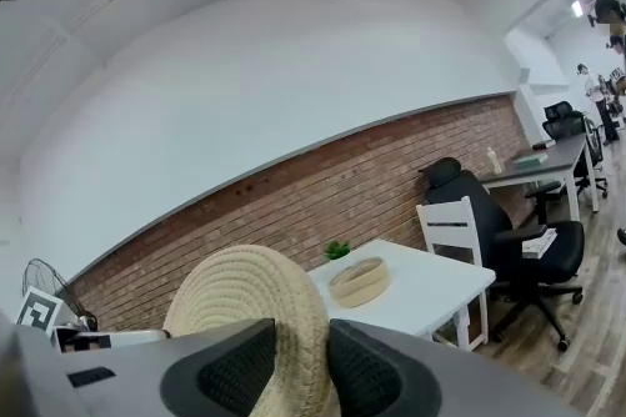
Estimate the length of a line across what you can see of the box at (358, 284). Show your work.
Physical size ≈ 21.7 cm
Opposite edges: (331, 298), (389, 269)
Apparent size = sqrt((389 - 331)^2 + (298 - 269)^2) = 65 px
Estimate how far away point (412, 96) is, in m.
1.056
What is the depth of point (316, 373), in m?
0.096
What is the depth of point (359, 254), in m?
1.052
